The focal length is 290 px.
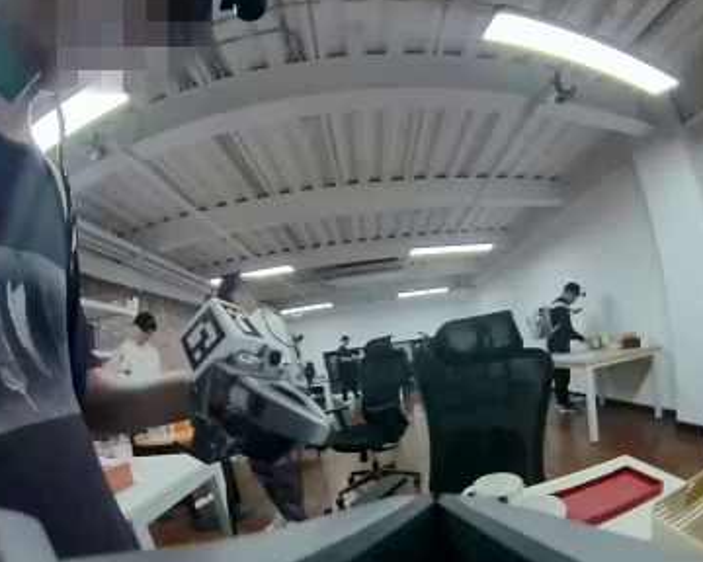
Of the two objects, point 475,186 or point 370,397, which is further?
point 475,186

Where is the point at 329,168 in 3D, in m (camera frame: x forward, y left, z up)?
(3.203, 0.261, 1.178)

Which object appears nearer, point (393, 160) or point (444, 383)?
point (444, 383)

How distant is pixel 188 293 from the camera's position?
15.741 feet

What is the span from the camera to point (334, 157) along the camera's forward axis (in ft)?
9.933

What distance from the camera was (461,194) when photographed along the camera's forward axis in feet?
11.021

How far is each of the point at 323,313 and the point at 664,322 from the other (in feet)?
15.494

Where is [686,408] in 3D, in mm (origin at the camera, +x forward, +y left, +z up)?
(1230, -2684, -915)

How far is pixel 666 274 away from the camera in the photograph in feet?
5.219

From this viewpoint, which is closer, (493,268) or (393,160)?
(393,160)

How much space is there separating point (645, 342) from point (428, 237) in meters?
3.589

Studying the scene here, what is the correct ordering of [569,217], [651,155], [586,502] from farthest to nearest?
[569,217]
[651,155]
[586,502]

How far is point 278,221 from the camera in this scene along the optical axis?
11.480ft

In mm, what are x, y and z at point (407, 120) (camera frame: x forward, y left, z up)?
(2527, -420, 1435)

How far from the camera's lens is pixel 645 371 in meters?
1.901

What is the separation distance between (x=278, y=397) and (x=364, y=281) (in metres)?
4.741

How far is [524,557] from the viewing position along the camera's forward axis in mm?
41

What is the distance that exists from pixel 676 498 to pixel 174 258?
5.483 m

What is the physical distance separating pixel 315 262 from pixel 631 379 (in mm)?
4748

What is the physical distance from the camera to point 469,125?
8.319 feet

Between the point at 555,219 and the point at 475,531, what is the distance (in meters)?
4.426

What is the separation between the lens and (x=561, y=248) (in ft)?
10.950

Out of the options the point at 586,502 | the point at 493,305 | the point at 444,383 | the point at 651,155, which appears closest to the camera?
the point at 586,502
